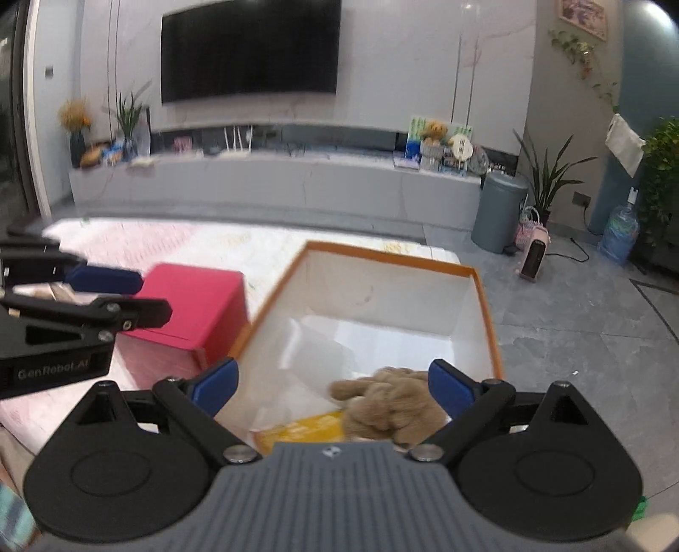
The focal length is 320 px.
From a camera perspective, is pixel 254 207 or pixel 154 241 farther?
pixel 254 207

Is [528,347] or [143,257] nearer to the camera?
[143,257]

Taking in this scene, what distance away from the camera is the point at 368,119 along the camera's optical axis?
5.561 ft

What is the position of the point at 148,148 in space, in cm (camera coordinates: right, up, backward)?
(-138.1, 103.0, -188.6)

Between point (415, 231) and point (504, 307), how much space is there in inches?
27.66

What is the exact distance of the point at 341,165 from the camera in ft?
5.412

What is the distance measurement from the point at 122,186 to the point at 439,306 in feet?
7.787

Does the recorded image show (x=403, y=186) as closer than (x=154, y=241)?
No

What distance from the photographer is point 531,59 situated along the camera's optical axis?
1.274 m

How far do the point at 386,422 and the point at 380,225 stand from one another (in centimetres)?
158.8

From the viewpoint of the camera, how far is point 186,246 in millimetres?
592

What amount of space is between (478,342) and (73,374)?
1.063ft

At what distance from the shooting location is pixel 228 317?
0.282m

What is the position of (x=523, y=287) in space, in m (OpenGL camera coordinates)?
(0.862, 0.003, -1.289)

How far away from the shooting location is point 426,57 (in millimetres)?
1417

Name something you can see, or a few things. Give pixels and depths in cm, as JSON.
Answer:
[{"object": "brown plush toy", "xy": [391, 408], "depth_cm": 22.0}, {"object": "small pink heater", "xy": [535, 254], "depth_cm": 124.7}, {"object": "yellow packet", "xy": [306, 429], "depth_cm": 26.9}, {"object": "grey bin", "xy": [499, 212], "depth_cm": 144.3}, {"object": "long low TV bench", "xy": [276, 182], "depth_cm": 175.1}, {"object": "flat red box", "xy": [195, 305], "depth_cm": 26.9}]

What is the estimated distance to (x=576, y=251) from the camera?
1684 millimetres

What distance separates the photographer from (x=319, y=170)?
5.530 feet
